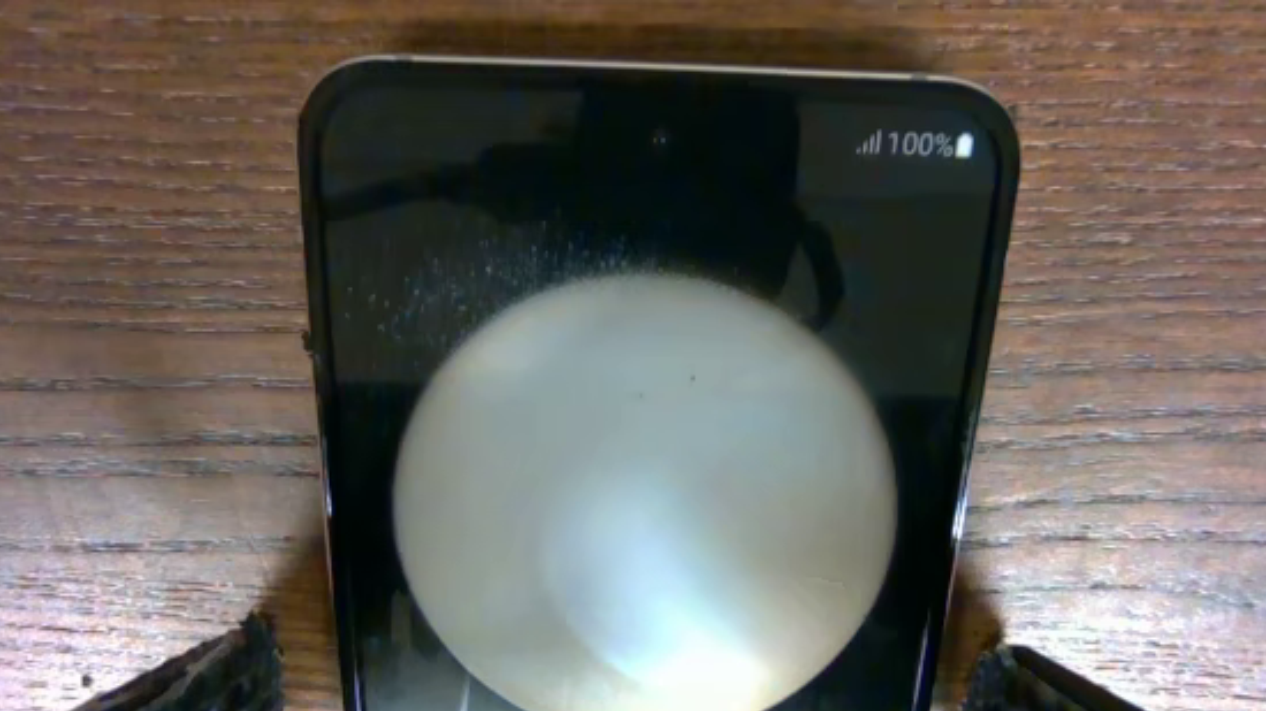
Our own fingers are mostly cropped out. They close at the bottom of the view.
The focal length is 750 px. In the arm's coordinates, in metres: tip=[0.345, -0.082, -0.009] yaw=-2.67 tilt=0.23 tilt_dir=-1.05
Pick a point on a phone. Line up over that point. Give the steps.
Phone: at (509, 176)
Where the gripper would land: (633, 679)
Offset right in the image: about -0.013 m
Offset up in the image: about 0.060 m
Image right, in the arm's axes = (cos(yaw), sin(yaw)) = (cos(-2.67), sin(-2.67)) = (-0.891, -0.454)
Image up, in the arm's axes = (-sin(yaw), cos(yaw)) = (0.454, -0.891)
Move = offset right * image right + offset up * image up = -0.013 * (-0.891, -0.454) + 0.060 * (0.454, -0.891) = (0.039, -0.048) m
Target = tip + move = (0.345, -0.082) + (0.039, -0.048) = (0.384, -0.130) m
Distance to move = sqrt(0.039^2 + (-0.048)^2) = 0.062 m
Lined up to begin with (within 0.02 m)? 0.062 >= 0.02, so no
